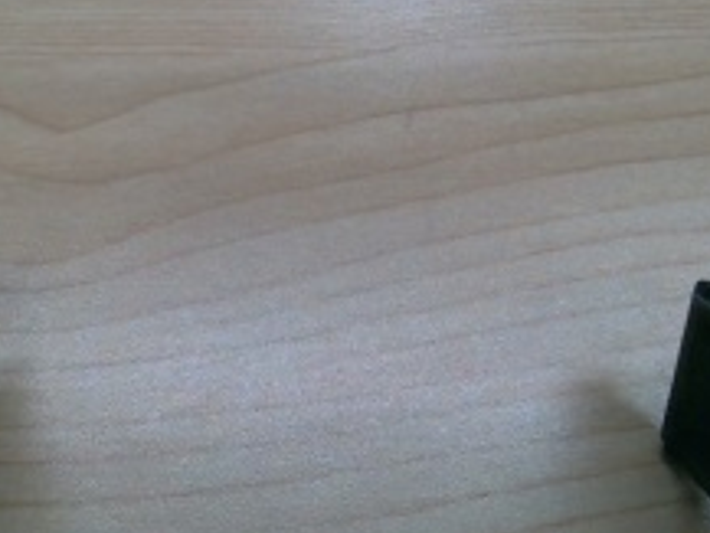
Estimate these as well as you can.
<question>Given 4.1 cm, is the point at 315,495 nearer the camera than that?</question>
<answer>no</answer>
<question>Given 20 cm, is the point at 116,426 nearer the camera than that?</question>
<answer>yes</answer>
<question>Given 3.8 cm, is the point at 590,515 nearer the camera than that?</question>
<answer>no</answer>
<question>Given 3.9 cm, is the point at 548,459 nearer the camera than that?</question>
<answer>no</answer>
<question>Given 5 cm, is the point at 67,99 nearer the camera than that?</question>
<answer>no</answer>
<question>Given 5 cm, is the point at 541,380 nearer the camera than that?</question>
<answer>no</answer>
